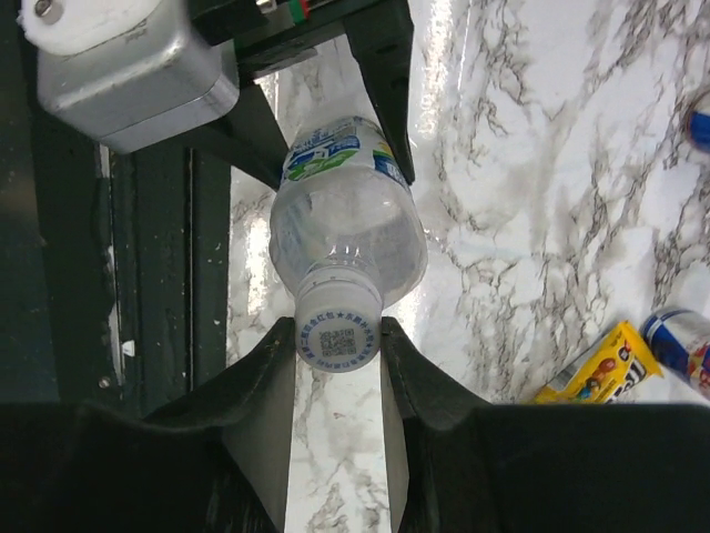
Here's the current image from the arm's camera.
- A crop window is centered on the bottle seen at 346,247. To re-center it on the marble, which way should it slide, left or right?
= right
- To centre the yellow snack packet seen at 619,361 by extending the frame, which side should I extend, right or left?
= right
- Which direction, right or left from the camera's perspective, does the bottle seen at 346,247 travel if someone pushes it directly toward the yellow snack packet seen at 619,361?
= right
- If someone wants to set a spoon beside the marble on the side opposite the gripper, which side, right or left, in the camera's view should they use?
= right
- First claim: the bottle seen at 346,247 is closer to the camera than the marble. Second claim: the marble is closer to the camera than the bottle seen at 346,247. Which should be rejected, the first claim or the second claim?
= the second claim
